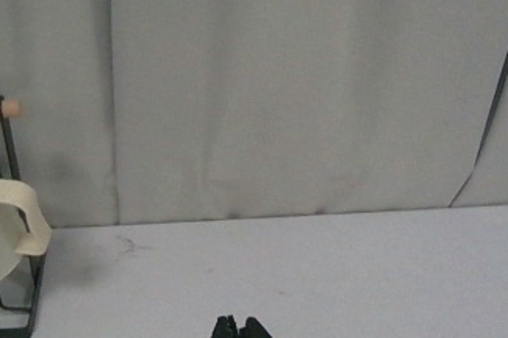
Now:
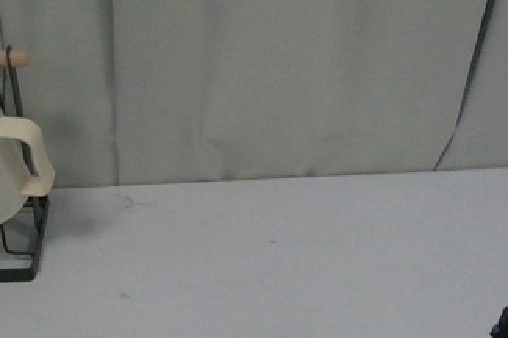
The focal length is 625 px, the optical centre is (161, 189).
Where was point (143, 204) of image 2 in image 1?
[145, 247]
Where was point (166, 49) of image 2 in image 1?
[169, 90]
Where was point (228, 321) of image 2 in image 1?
out of view
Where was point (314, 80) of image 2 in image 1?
[327, 120]
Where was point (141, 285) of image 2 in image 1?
out of view
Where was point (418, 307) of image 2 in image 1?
out of view
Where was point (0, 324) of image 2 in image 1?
out of view
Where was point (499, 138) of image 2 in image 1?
out of view
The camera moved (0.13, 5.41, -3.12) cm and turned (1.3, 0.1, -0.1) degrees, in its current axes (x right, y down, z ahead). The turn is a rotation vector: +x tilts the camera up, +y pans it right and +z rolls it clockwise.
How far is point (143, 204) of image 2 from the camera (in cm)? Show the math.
Same point in image 1: (145, 247)
Lens distortion: small
With the camera's turn undone = (145, 247) rotated by (-1.3, -0.1, 0.1) degrees = (144, 261)
Parallax in y = 261 - 204 = 57 px
Pixels from centre = 261 - 189 = 72 px
Depth = (focal length * move down - pixels from centre * move ahead) / parallax = (625 * 5.41 - 72 * (-3.12)) / 57 = (3381.25 - (-224.64)) / 57 = 3605.89 / 57 = 63.3 cm
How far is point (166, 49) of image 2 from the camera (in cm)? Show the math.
Same point in image 1: (169, 90)
Lens distortion: small
With the camera's turn undone = (169, 90) rotated by (-1.3, -0.1, 0.1) degrees = (168, 105)
Parallax in y = 105 - 49 = 56 px
Pixels from centre = 105 - 189 = -84 px
Depth = (focal length * move down - pixels from centre * move ahead) / parallax = (625 * 5.41 - (-84) * (-3.12)) / 56 = (3381.25 - 262.08) / 56 = 3119.17 / 56 = 55.7 cm
